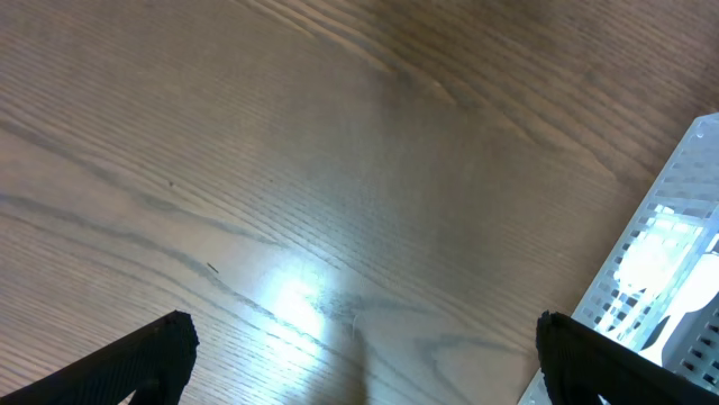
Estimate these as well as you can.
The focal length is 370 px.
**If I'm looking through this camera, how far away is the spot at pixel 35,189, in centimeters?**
~33.8 cm.

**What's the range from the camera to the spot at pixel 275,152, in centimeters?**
~33.1 cm.

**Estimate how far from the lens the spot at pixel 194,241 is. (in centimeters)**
~34.2 cm.

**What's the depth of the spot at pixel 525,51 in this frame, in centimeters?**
~31.8 cm.

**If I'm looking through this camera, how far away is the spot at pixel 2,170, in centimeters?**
~33.7 cm.

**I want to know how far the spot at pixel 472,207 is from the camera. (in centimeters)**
~33.4 cm.

